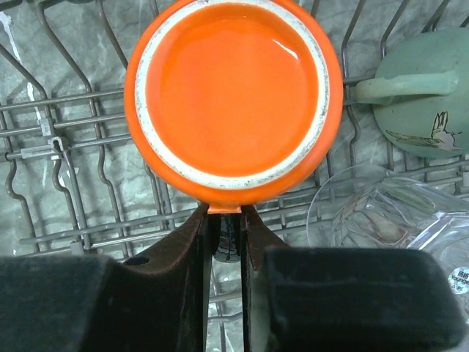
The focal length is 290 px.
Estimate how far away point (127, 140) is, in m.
0.199
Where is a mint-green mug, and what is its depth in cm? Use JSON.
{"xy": [422, 103], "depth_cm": 16.5}
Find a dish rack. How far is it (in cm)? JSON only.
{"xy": [59, 147], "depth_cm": 19.3}
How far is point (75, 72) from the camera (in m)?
0.189
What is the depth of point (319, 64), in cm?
10.7
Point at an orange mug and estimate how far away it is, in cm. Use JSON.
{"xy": [233, 99], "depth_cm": 10.9}
